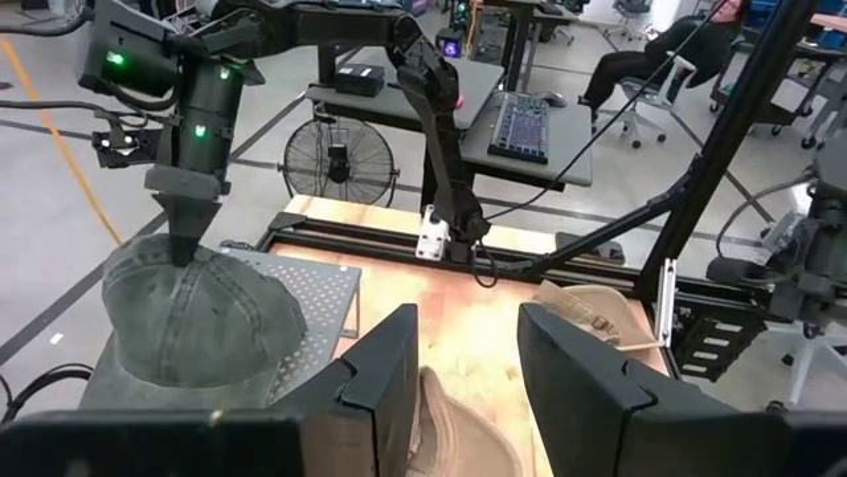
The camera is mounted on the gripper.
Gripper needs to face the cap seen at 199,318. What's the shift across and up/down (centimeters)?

left 21.9 cm; down 14.2 cm

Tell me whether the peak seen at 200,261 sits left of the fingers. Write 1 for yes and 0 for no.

1

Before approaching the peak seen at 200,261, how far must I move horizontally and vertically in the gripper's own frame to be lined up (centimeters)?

left 23.2 cm; down 10.4 cm

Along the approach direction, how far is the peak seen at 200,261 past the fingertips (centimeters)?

roughly 28.8 cm

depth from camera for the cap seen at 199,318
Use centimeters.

roughly 38.8 cm

